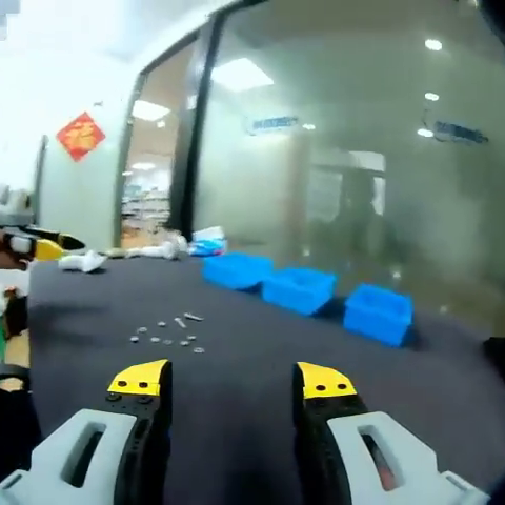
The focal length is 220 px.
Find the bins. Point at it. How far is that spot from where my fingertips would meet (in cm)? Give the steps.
Where the fingertips would meet: at (252, 350), depth ≈ 12.8 cm
Bins: at (238, 269), depth ≈ 49.1 cm
Forward = object depth − fingertip depth = 49.1 − 12.8 = 36.3 cm
Right of the fingertips ≈ -0.2 cm
Down from the fingertips ≈ -3.3 cm
Straight-line distance = √(forward² + right² + down²) = √(36.3² + (-0.2)² + (-3.3)²) = 36.5 cm
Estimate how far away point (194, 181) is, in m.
0.988
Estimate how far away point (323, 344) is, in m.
0.294
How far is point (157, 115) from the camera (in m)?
1.612
